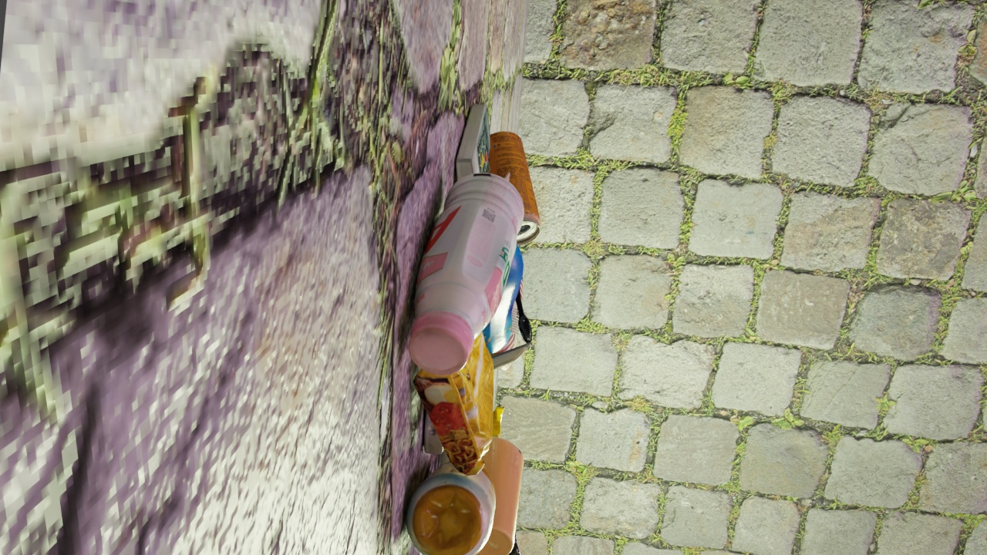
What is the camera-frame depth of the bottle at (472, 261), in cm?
52.6
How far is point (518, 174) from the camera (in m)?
0.869
